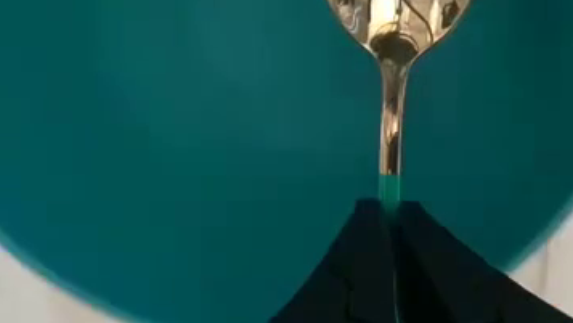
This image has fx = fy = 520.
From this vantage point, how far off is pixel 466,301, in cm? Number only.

6.4

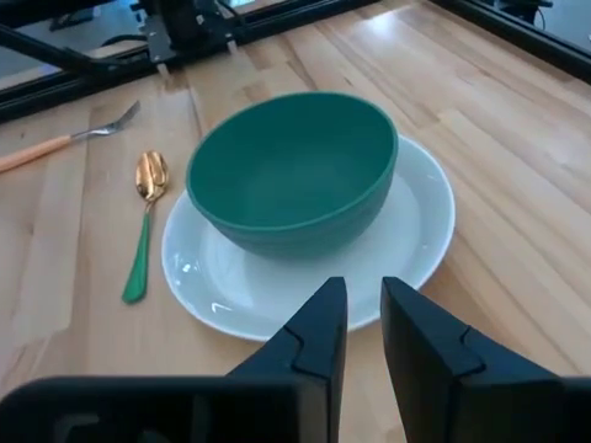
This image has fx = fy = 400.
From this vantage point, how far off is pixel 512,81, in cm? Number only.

41.6

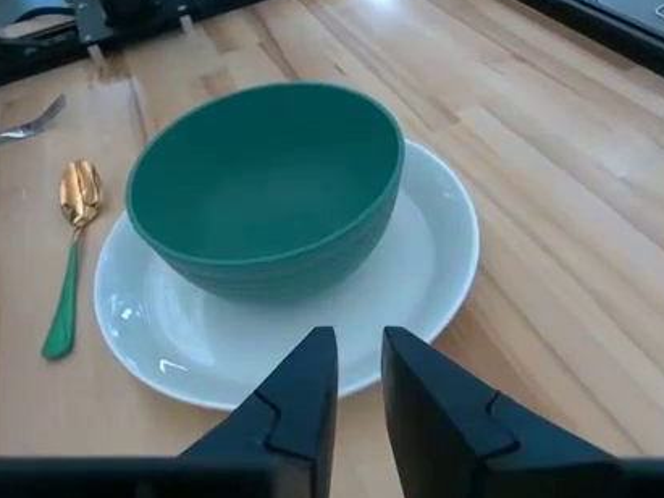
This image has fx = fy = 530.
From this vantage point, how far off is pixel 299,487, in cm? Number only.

4.9

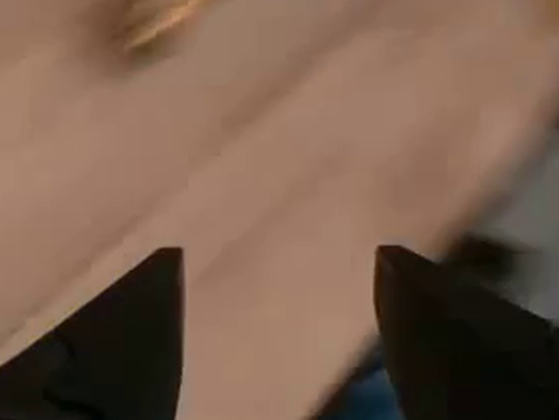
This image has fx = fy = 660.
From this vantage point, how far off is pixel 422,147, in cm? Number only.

44.5

